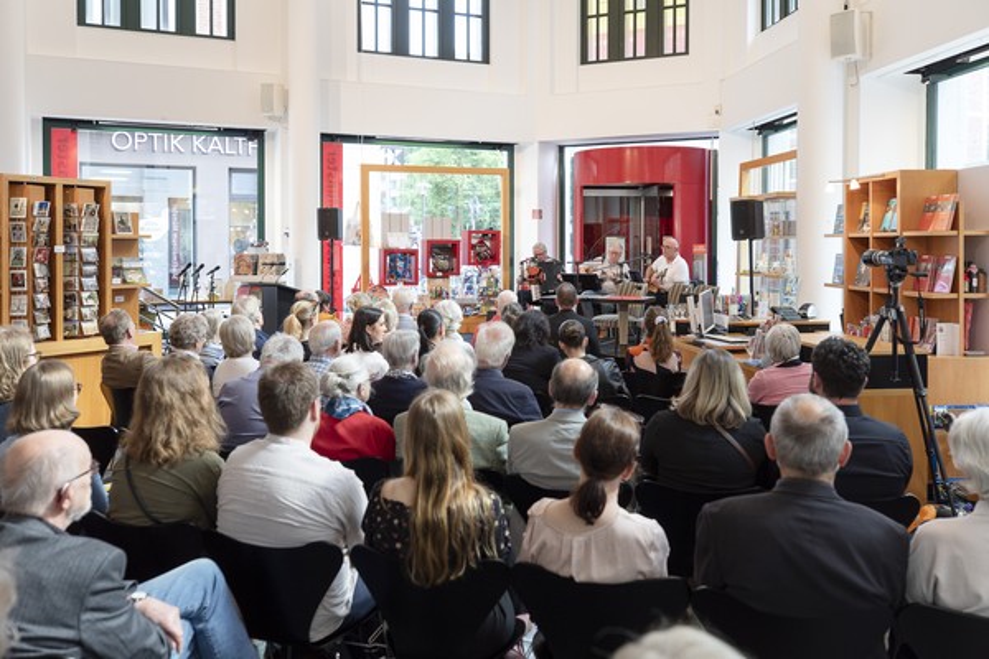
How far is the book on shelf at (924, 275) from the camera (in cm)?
850.0
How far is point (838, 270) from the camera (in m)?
10.406
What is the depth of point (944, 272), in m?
8.266
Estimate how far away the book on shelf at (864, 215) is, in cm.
946.1
